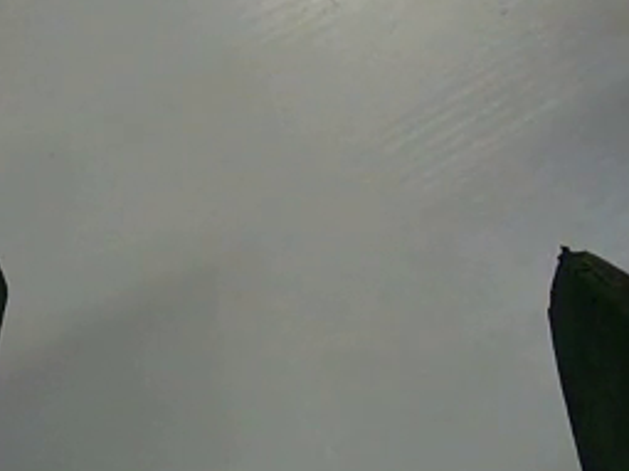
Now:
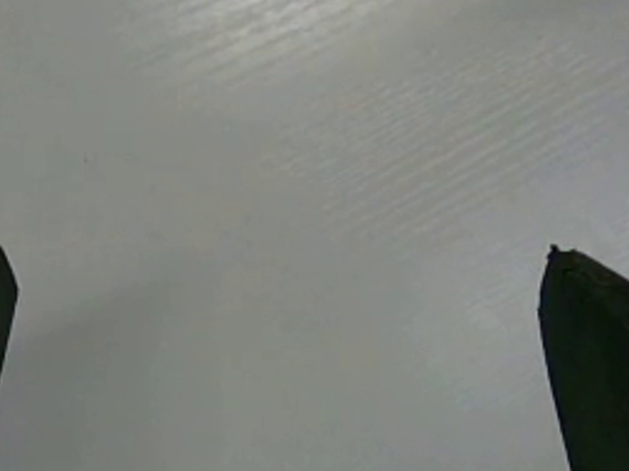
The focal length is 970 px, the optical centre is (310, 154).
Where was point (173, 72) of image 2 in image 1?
[135, 67]
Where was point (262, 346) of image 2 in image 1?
[236, 328]
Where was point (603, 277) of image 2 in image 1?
on the gripper
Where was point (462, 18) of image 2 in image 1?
out of view
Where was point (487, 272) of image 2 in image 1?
[460, 249]
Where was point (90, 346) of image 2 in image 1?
[68, 333]
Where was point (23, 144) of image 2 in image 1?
out of view
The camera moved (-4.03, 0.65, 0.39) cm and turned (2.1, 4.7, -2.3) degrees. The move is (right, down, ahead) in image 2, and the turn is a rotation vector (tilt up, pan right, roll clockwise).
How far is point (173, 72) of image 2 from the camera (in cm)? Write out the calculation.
In image 1: (135, 67)
Lens distortion: small
Corrected for the turn = (135, 67) rotated by (-2.1, -4.7, 2.3) degrees = (55, 93)
Disparity in x = 55 − 173 = -118 px
Pixels from centre = 55 − 310 = -255 px
Depth = (focal length × move right − pixels from centre × move ahead) / disparity = (970 × (-4.03) − (-255) × 0.39) / (-118) = (-3909.1 − (-99.45)) / (-118) = -3809.65 / (-118) = 32.3 cm
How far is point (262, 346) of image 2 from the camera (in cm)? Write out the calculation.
In image 1: (236, 328)
Lens distortion: small
Corrected for the turn = (236, 328) rotated by (-2.1, -4.7, 2.3) degrees = (147, 362)
Disparity in x = 147 − 262 = -115 px
Pixels from centre = 147 − 310 = -163 px
Depth = (focal length × move right − pixels from centre × move ahead) / disparity = (970 × (-4.03) − (-163) × 0.39) / (-115) = (-3909.1 − (-63.57)) / (-115) = -3845.53 / (-115) = 33.4 cm
